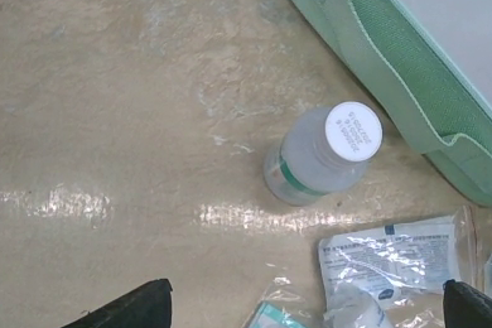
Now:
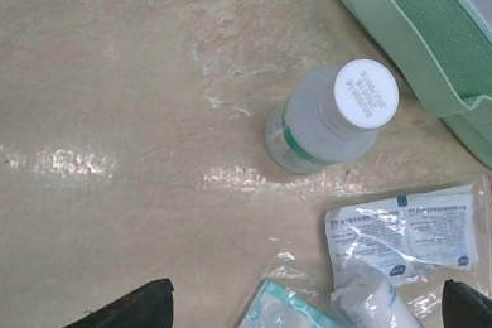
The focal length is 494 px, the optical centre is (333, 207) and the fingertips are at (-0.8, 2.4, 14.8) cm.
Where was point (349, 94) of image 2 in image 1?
[338, 132]
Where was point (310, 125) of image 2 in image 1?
[305, 159]
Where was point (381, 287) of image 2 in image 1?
[370, 308]
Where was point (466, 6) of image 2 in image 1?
[441, 56]
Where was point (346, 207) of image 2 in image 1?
[338, 235]
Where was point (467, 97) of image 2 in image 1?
[445, 135]
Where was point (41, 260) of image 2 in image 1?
[56, 283]
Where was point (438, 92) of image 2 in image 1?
[420, 131]
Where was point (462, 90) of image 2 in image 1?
[440, 128]
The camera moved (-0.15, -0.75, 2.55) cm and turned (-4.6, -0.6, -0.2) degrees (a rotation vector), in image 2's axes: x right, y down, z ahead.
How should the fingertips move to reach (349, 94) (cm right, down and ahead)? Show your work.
Match in image 1: (338, 132)
Lens distortion: small
Without the rotation = (338, 132) rotated by (4.6, 0.6, 0.2) degrees = (344, 91)
Shift in x = 344 − 349 = -5 px, too small to triangulate
Depth ≈ 19.5 cm
Right of the camera = (x − centre x) × depth / focal length = (349 − 333) × 19.5 / 494 = 0.6 cm
Down from the camera = (y − centre y) × depth / focal length = (94 − 207) × 19.5 / 494 = -4.5 cm
From the fingertips = (right, down, depth) − fingertips = (0.6, -4.5, 19.5) − (-0.8, 2.4, 14.8) = (1.4, -6.9, 4.7) cm
Would the fingertips close on that exact spot? no
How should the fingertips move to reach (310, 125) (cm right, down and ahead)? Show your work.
Match in image 1: (305, 159)
Lens distortion: small
Without the rotation = (305, 159) rotated by (4.6, 0.6, 0.2) degrees = (310, 119)
Shift in y = 119 − 125 = -6 px, too small to triangulate
Depth ≈ 21.5 cm
Right of the camera = (x − centre x) × depth / focal length = (310 − 333) × 21.5 / 494 = -1.0 cm
Down from the camera = (y − centre y) × depth / focal length = (125 − 207) × 21.5 / 494 = -3.6 cm
From the fingertips = (right, down, depth) − fingertips = (-1.0, -3.6, 21.5) − (-0.8, 2.4, 14.8) = (-0.2, -6.0, 6.7) cm
Would the fingertips close on that exact spot? no
